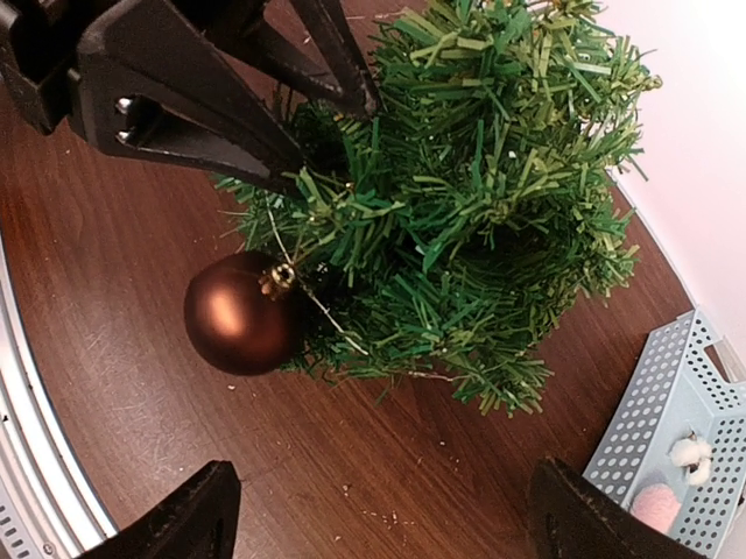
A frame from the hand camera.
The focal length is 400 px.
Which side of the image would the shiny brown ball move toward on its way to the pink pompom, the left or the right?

right

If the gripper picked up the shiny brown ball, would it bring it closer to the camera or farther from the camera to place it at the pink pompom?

farther

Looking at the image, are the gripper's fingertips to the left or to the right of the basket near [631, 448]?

left

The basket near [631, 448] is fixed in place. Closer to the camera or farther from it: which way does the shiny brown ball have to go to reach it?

farther

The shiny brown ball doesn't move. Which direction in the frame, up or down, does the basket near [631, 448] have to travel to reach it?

up

